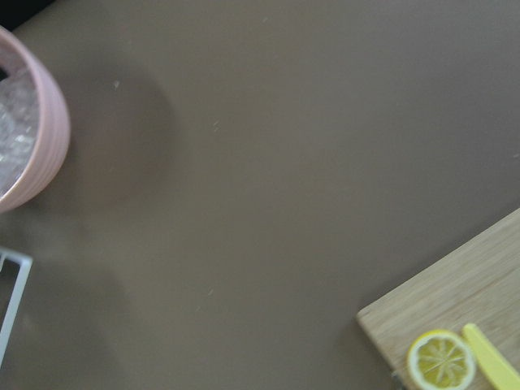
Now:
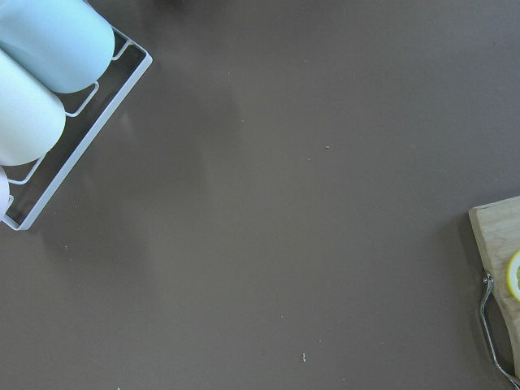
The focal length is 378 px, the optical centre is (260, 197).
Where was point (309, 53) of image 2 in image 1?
[166, 209]
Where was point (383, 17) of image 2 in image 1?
[221, 153]
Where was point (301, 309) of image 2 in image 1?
out of view
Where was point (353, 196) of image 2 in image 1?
[248, 333]
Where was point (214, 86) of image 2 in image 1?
[92, 268]
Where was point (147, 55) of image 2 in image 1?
[23, 262]
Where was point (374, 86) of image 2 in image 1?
[233, 221]
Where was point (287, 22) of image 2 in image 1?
[137, 187]
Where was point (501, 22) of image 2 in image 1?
[330, 120]
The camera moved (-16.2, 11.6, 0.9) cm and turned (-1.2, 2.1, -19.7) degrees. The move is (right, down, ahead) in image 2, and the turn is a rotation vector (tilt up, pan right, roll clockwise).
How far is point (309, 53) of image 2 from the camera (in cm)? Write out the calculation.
Match in image 1: (166, 209)
Lens distortion: small
Without the rotation = (166, 209) rotated by (1.2, -2.1, 19.7) degrees = (154, 166)
Disparity in x = 154 - 309 = -155 px
Pixels from centre = 154 - 260 = -106 px
Depth = (focal length * move right - pixels from centre * move ahead) / disparity = (378 * (-16.2) - (-106) * 0.9) / (-155) = (-6123.6 - (-95.4)) / (-155) = -6028.2 / (-155) = 38.9 cm
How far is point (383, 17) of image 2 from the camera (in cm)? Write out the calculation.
Match in image 1: (221, 153)
Lens distortion: small
Without the rotation = (221, 153) rotated by (1.2, -2.1, 19.7) degrees = (226, 132)
Disparity in x = 226 - 383 = -157 px
Pixels from centre = 226 - 260 = -34 px
Depth = (focal length * move right - pixels from centre * move ahead) / disparity = (378 * (-16.2) - (-34) * 0.9) / (-157) = (-6123.6 - (-30.6)) / (-157) = -6093 / (-157) = 38.8 cm
